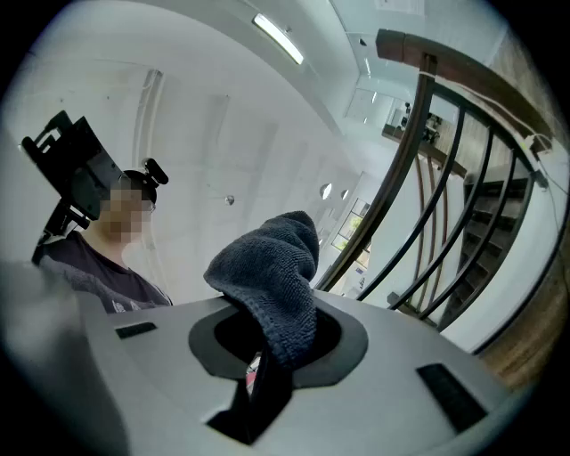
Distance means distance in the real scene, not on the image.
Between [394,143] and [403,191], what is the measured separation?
56.22 inches

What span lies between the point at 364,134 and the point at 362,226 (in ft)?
9.630

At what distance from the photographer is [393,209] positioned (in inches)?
60.75

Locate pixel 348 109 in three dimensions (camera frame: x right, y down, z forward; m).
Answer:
(1.494, -2.672, 2.335)

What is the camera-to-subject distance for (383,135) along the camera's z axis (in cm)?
136.5

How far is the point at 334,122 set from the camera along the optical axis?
196.8 centimetres

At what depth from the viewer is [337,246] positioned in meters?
8.012

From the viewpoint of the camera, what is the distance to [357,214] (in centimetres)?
689.7

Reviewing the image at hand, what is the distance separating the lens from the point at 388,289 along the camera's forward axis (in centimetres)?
170.8

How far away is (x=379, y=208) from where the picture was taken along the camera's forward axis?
1.636ft

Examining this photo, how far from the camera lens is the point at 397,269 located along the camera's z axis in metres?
1.601

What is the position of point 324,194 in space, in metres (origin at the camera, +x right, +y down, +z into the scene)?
(1.201, -0.901, 3.792)

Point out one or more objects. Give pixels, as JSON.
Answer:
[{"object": "dark terry cloth", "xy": [272, 266]}]

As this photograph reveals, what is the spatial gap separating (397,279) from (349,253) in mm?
1851
